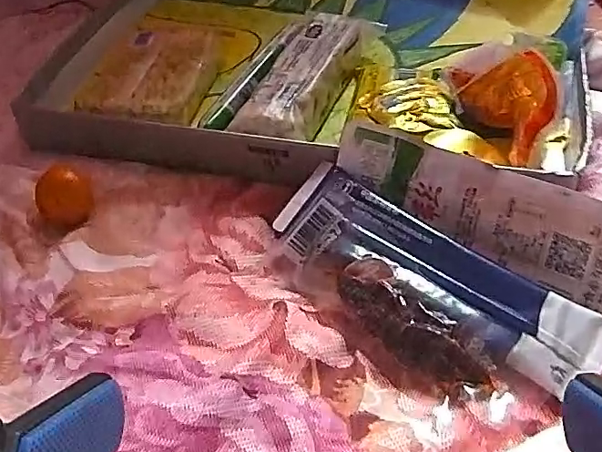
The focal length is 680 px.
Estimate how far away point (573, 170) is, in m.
0.337
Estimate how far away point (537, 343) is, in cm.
29.1
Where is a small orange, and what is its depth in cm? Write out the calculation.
Pixel: (64, 193)
Edge pixels: (64, 164), (64, 231)
Size in pixels = 231 − 164 = 67 px
True size ≈ 3.7 cm
Distance from the camera = focal length × true size ÷ size in pixels = 680 × 3.7 ÷ 67 = 37.6 cm
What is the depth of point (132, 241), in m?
0.354
